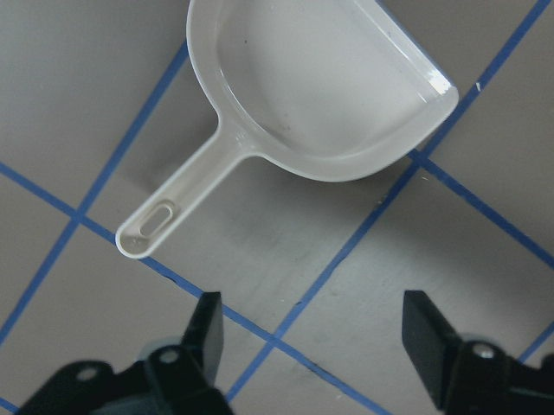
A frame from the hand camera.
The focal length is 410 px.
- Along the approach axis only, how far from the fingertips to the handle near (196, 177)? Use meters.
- The handle near (196, 177) is 0.195 meters ahead.
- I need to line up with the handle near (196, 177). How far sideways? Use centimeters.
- Something like 9.1 centimeters to the left.
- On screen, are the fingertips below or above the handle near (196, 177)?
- The fingertips appear below the handle near (196, 177) in the image.
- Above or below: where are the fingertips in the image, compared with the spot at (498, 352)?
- In the image, the fingertips are above the spot at (498, 352).
